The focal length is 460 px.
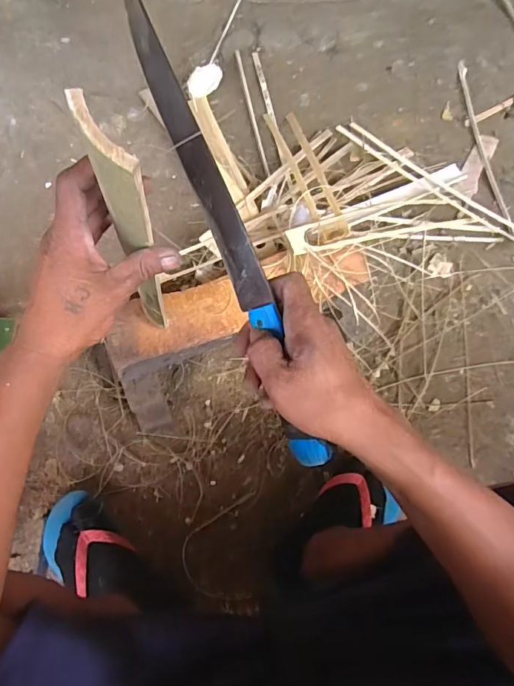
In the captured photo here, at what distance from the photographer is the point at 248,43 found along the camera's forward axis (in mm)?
1103

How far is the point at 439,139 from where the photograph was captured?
1080 millimetres

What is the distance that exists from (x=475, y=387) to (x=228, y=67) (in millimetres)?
889

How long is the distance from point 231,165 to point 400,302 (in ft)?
1.421

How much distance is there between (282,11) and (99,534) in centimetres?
122.9

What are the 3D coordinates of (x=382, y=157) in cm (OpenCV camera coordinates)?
(26.2, -39.6, 100.3)

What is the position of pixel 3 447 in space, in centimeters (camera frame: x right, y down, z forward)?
(-16.1, 6.6, 27.7)

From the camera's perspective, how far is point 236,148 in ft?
3.270

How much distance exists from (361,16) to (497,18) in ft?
1.174

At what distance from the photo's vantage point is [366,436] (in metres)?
0.310

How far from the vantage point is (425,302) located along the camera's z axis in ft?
3.000

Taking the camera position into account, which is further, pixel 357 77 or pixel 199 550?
pixel 357 77

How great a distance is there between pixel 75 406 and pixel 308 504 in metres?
0.400

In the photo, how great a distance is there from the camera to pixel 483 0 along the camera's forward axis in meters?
1.238

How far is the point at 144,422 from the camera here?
29.08 inches

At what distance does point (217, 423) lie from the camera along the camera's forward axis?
2.500 feet

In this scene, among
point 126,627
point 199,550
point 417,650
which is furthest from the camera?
point 199,550

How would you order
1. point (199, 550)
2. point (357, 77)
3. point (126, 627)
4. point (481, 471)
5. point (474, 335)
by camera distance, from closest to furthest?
point (126, 627) → point (199, 550) → point (481, 471) → point (474, 335) → point (357, 77)

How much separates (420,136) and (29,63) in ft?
3.013

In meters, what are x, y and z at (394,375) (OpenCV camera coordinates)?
(0.244, 0.058, 0.855)

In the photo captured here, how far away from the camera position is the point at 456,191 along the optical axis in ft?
3.257

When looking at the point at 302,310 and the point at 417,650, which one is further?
the point at 417,650

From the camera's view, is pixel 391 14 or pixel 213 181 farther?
pixel 391 14
